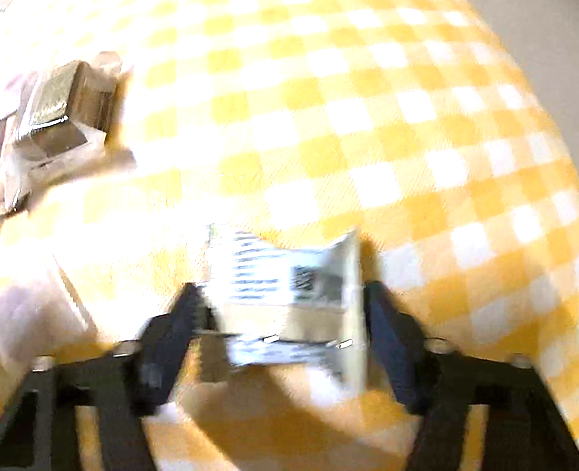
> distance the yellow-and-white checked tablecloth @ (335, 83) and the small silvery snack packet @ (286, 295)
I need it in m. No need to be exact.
About 0.11 metres.
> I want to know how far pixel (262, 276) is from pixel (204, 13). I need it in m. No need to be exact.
Close to 0.19 metres.
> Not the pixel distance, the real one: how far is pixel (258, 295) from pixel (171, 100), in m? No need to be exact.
They're about 0.12 metres apart.
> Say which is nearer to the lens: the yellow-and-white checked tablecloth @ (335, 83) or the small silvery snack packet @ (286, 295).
Pretty sure it's the small silvery snack packet.
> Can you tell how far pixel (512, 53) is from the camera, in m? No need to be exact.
0.17 metres, roughly.
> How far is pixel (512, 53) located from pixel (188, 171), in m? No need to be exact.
Around 0.28 metres.
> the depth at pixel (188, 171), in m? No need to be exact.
Its depth is about 0.14 metres.
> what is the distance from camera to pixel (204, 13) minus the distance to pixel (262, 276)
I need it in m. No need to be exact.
Just about 0.06 metres.
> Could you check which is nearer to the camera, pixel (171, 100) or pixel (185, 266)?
Pretty sure it's pixel (185, 266).
